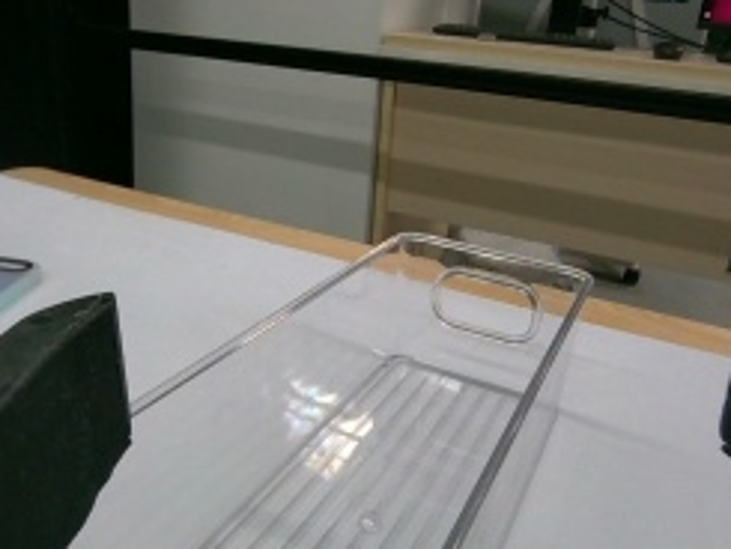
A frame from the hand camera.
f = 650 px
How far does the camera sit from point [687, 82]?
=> ~1.21 m
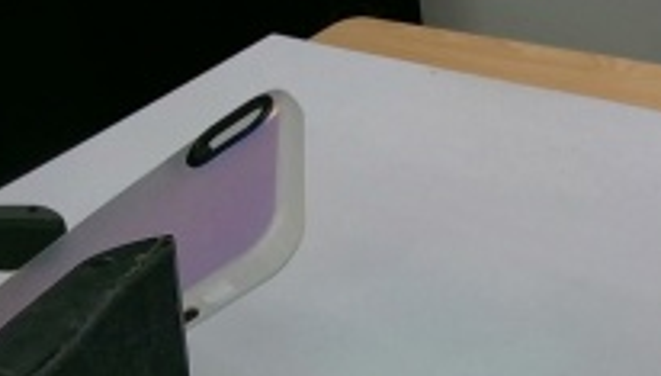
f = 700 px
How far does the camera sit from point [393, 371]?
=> ~0.30 m
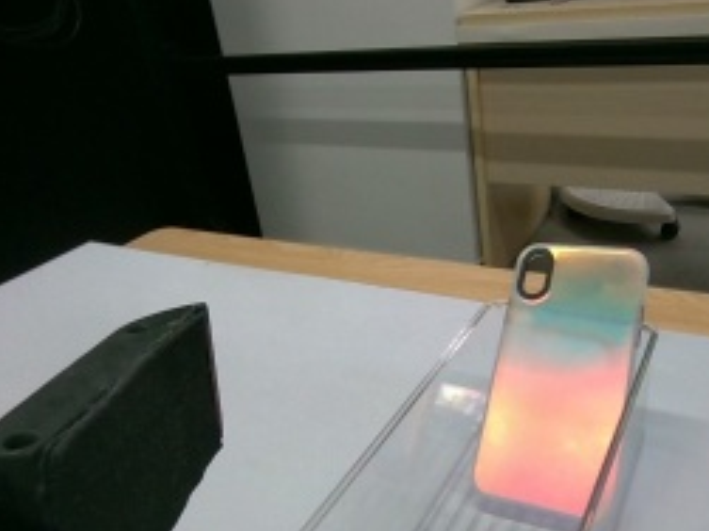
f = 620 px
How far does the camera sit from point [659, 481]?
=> ~0.30 m
